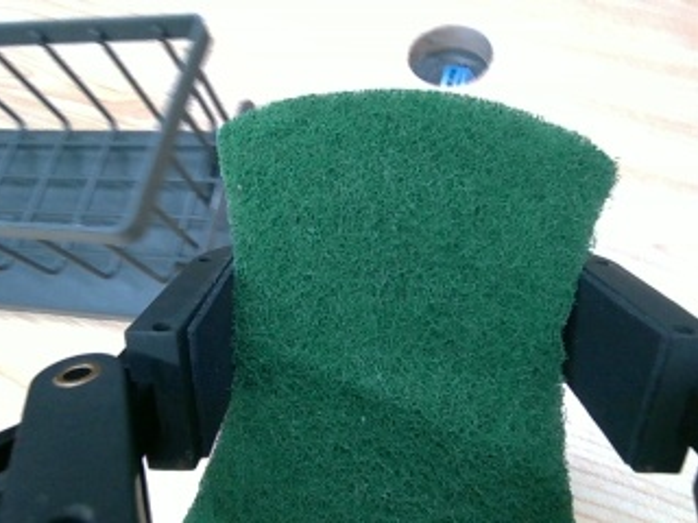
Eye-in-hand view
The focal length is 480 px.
lens-to-point at (515, 197) distance:
78 millimetres.
distance from camera to the point at (315, 301):
78 millimetres.
d(the point at (531, 395), the point at (350, 295)):
35 millimetres.
camera-to-point at (435, 476) distance:
75 millimetres.
